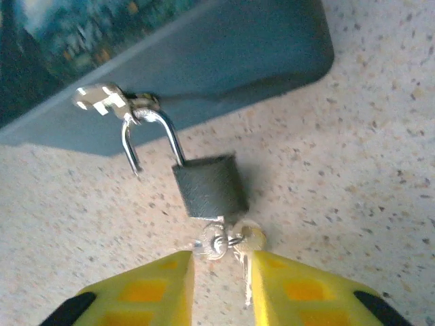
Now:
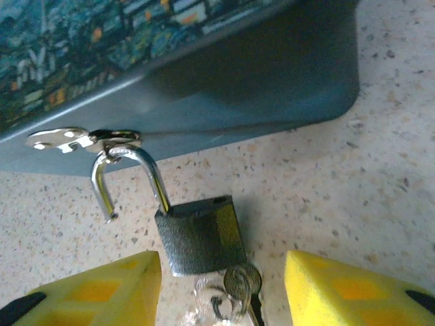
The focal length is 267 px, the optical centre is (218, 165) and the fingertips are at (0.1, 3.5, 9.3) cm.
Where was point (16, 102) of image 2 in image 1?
[71, 68]
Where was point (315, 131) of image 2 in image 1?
[301, 95]
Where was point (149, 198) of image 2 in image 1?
[164, 167]
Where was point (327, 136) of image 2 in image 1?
[312, 101]
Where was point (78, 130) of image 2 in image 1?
[114, 87]
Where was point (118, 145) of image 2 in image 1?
[141, 106]
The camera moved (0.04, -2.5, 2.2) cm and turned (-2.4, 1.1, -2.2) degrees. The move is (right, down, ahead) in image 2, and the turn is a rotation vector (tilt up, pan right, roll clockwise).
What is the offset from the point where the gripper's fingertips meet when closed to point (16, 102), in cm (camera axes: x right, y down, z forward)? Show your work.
Same point in image 1: (71, 68)
Lens distortion: small
Corrected for the turn = (71, 68) rotated by (2.4, -1.1, 2.2) degrees = (66, 48)
Disparity in y = 48 − 102 = -54 px
Pixels from centre = 48 − 165 = -117 px
Depth = (focal length × move down − pixels from centre × move ahead) ÷ disparity = (267 × (-2.5) − (-117) × 2.2) ÷ (-54) = (-667.5 − (-257.4)) ÷ (-54) = -410.1 ÷ (-54) = 7.6 cm
Right of the camera = (x − centre x) × depth ÷ focal length = (16 − 218) × 7.6 ÷ 267 = -5.7 cm
Down from the camera = (y − centre y) × depth ÷ focal length = (102 − 165) × 7.6 ÷ 267 = -1.8 cm
From the fingertips = (right, down, depth) − fingertips = (-5.7, -1.8, 7.6) − (0.1, 3.5, 9.3) = (-5.8, -5.3, -1.7) cm
Between the fingers? no
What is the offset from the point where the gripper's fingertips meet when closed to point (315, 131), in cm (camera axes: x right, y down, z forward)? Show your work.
Same point in image 1: (301, 95)
Lens distortion: small
Corrected for the turn = (301, 95) rotated by (2.4, -1.1, 2.2) degrees = (299, 87)
Disparity in y = 87 − 131 = -44 px
Pixels from centre = 87 − 165 = -78 px
Depth = (focal length × move down − pixels from centre × move ahead) ÷ disparity = (267 × (-2.5) − (-78) × 2.2) ÷ (-44) = (-667.5 − (-171.6)) ÷ (-44) = -495.9 ÷ (-44) = 11.3 cm
Right of the camera = (x − centre x) × depth ÷ focal length = (315 − 218) × 11.3 ÷ 267 = 4.1 cm
Down from the camera = (y − centre y) × depth ÷ focal length = (131 − 165) × 11.3 ÷ 267 = -1.4 cm
From the fingertips = (right, down, depth) − fingertips = (4.1, -1.4, 11.3) − (0.1, 3.5, 9.3) = (4.0, -4.9, 2.0) cm
Between the fingers? no
